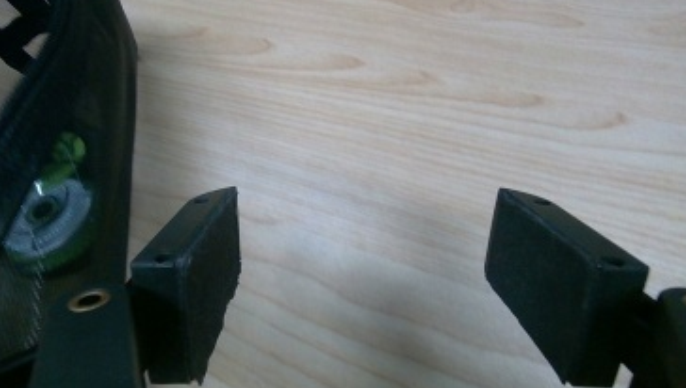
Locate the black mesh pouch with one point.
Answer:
(65, 162)

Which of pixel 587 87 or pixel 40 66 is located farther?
pixel 587 87

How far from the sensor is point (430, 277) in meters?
0.146

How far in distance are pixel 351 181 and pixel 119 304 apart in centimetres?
11.4

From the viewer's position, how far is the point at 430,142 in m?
0.176

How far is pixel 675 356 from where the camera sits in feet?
0.193

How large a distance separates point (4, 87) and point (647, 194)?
12.07 inches

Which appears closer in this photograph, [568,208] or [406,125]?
[568,208]

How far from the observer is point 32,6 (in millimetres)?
187

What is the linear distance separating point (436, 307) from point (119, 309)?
10.4cm

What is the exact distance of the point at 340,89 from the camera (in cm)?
19.5

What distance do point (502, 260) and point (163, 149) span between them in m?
0.150

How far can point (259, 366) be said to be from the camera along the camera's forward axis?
13.3 centimetres

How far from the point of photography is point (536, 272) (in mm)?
86

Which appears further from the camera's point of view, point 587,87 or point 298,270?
point 587,87

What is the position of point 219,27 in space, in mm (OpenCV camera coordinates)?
(-69, -93, 226)

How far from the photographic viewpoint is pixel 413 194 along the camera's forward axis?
0.163 m

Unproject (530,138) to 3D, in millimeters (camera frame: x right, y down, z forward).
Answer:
(78, -23, 174)
